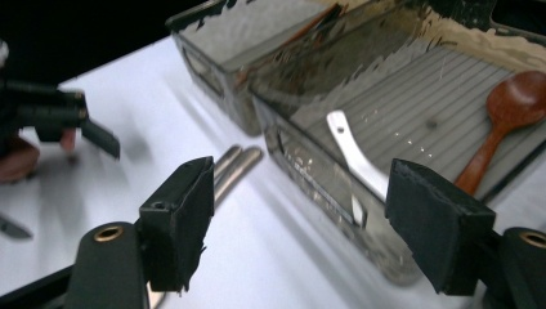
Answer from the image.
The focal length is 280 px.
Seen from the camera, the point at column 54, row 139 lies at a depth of 0.252 metres.
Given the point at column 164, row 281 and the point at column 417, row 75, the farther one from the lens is the point at column 417, row 75.
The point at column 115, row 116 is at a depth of 0.347 metres.
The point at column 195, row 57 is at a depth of 0.274 metres.
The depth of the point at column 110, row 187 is 0.271 metres.
